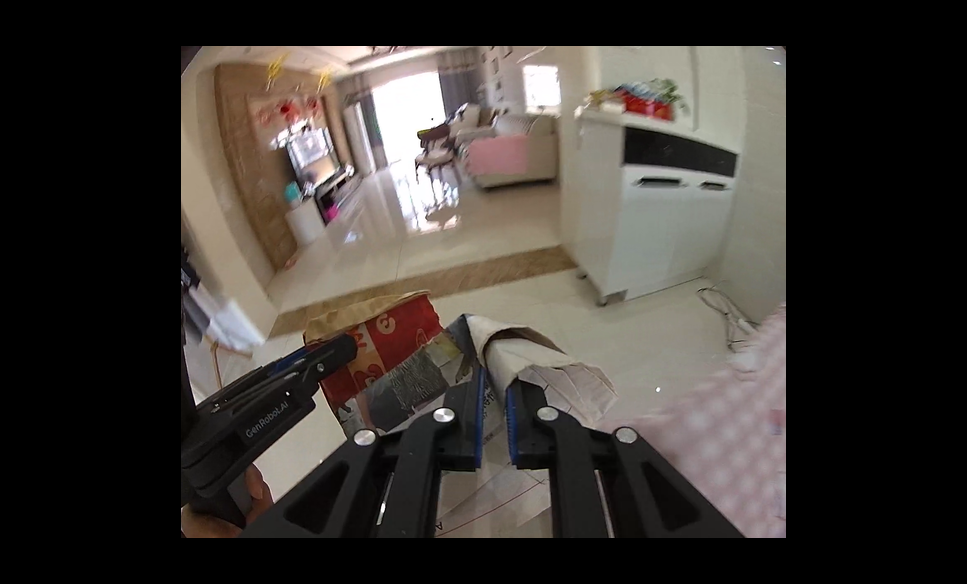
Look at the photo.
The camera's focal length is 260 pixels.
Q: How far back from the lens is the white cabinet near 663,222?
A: 34.1 in
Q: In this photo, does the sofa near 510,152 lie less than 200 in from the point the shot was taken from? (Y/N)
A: Y
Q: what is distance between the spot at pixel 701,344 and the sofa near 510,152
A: 87.2 in
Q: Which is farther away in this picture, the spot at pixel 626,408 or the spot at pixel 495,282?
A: the spot at pixel 495,282
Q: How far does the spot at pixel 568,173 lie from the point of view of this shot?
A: 45.8 in
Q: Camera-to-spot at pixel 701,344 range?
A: 34.1 in
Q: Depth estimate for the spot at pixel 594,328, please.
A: 41.6 in
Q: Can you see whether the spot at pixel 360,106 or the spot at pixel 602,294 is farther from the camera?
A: the spot at pixel 360,106
